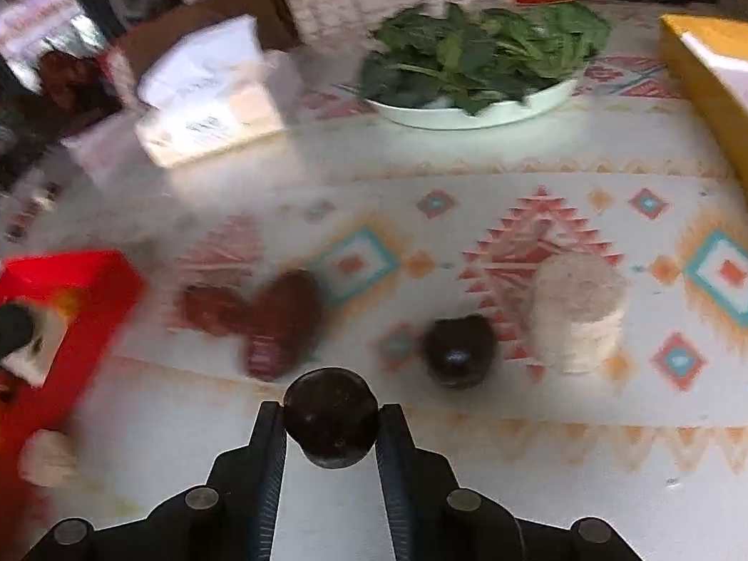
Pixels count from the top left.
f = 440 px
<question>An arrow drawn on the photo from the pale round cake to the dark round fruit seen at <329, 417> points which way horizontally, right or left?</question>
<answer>left</answer>
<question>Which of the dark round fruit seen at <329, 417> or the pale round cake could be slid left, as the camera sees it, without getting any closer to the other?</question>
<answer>the dark round fruit</answer>
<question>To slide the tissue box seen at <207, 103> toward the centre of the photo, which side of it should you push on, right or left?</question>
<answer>left</answer>
